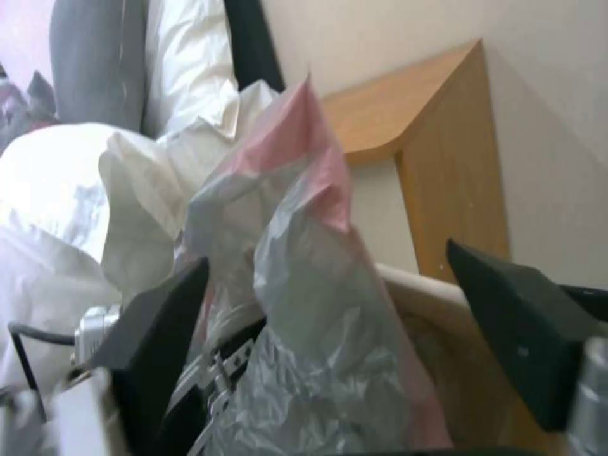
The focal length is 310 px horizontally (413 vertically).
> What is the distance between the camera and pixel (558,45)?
467mm.
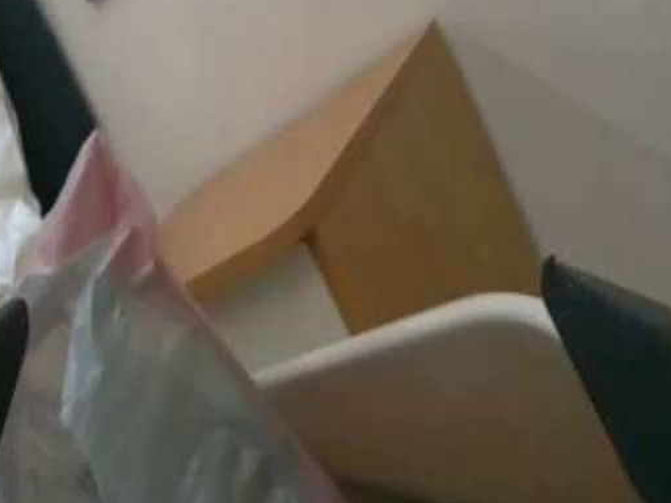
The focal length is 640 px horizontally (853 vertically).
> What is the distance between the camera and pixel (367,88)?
598mm.
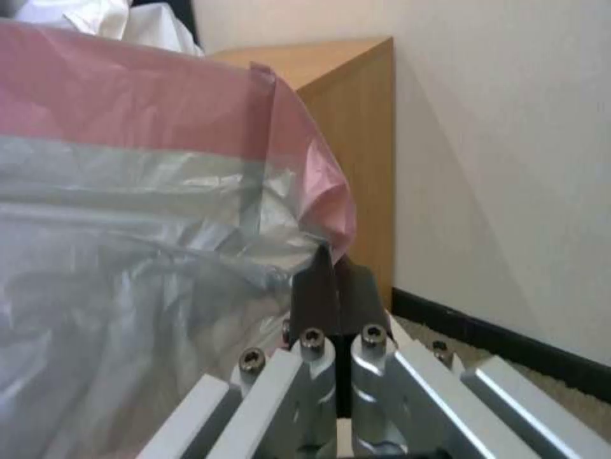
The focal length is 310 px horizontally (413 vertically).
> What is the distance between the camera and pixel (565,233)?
470mm.
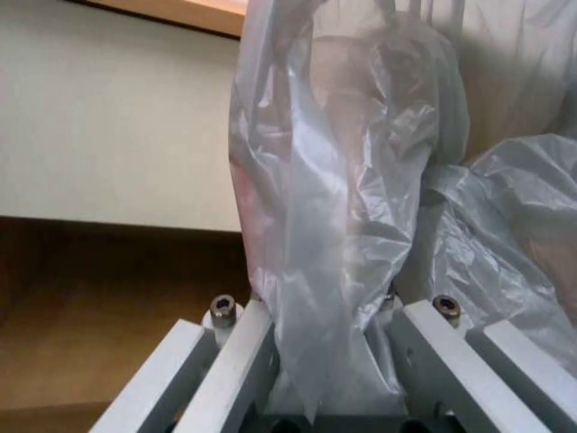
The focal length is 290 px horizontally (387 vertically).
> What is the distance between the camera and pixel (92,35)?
217mm.
